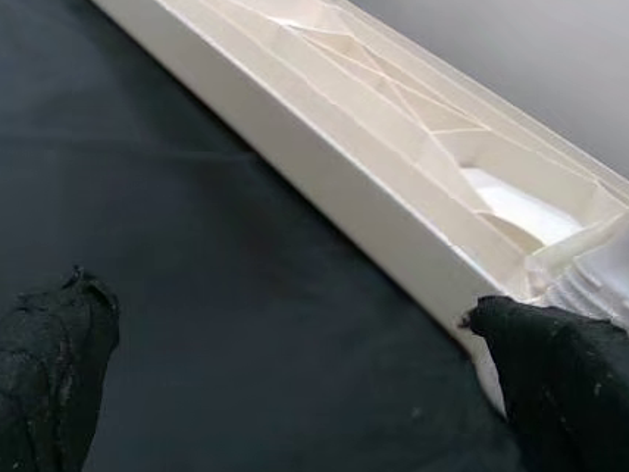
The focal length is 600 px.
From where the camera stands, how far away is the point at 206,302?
0.254 m

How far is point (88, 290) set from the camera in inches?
3.61

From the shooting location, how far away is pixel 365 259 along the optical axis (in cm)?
33.8

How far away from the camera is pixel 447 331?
31.4 centimetres

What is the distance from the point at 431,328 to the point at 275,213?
10.5 centimetres

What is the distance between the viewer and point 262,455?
206 mm

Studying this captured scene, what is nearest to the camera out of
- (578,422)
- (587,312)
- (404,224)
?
(578,422)

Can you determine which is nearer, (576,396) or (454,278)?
(576,396)

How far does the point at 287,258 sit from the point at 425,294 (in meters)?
0.076

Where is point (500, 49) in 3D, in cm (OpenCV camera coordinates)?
(23.5, -23.7, 76.4)

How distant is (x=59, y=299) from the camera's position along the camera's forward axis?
3.34 inches

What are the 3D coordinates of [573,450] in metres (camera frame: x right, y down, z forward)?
(0.033, 0.027, 0.078)

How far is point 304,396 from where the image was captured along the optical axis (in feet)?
0.776

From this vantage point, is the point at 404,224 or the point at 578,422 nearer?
the point at 578,422

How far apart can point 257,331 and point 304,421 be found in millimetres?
46

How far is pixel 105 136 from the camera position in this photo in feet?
1.070

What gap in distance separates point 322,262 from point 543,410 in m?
0.234

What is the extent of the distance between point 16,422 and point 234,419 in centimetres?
15.7

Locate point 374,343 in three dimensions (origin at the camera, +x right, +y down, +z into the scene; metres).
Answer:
(0.027, 0.051, 0.283)

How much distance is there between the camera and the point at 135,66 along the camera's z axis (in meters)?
0.414

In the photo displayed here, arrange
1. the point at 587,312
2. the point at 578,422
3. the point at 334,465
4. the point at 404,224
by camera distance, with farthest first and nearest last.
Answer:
1. the point at 404,224
2. the point at 587,312
3. the point at 334,465
4. the point at 578,422
